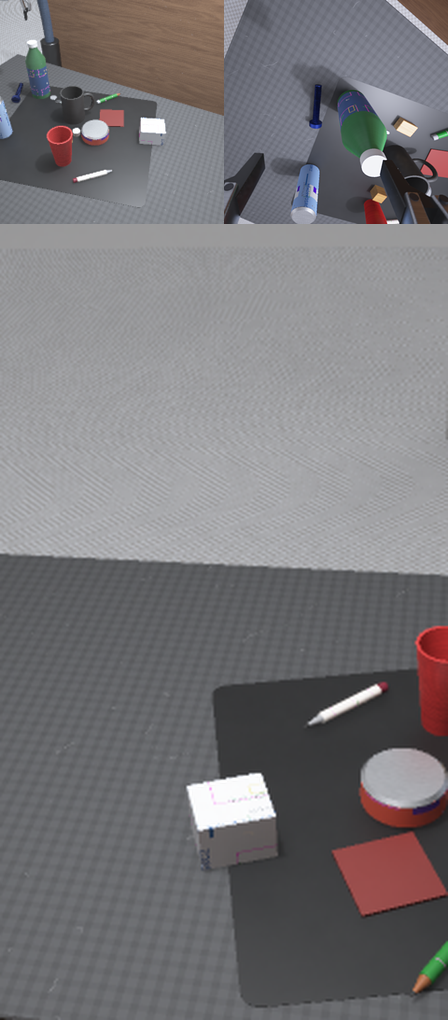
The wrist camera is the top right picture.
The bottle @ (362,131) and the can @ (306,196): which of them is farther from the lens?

the can

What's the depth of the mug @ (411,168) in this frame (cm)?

roughly 35.2 cm

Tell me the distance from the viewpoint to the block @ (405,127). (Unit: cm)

roughly 38.6 cm

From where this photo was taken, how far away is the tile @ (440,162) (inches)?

roughly 17.8 in

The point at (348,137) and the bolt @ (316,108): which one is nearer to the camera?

the point at (348,137)

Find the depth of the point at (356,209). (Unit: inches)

roughly 20.5 in

